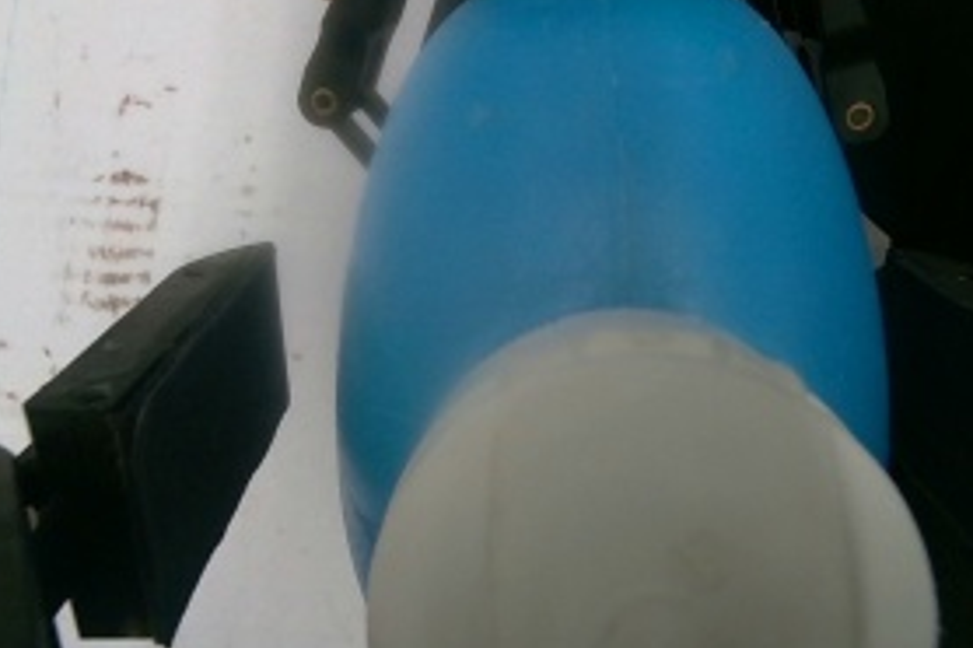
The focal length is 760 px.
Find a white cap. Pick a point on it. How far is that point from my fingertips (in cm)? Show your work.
Where the fingertips would meet: at (562, 286), depth ≈ 11.4 cm
White cap: at (642, 506), depth ≈ 4.9 cm
Forward = object depth - fingertip depth = 4.9 - 11.4 = -6.5 cm
Right of the fingertips ≈ 0.0 cm
Down from the fingertips ≈ 1.0 cm
Distance = √(forward² + right² + down²) = √((-6.5)² + 0.0² + 1.0²) = 6.6 cm
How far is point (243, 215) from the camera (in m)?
0.34
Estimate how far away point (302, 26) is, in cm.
33.5
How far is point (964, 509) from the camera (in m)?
0.09
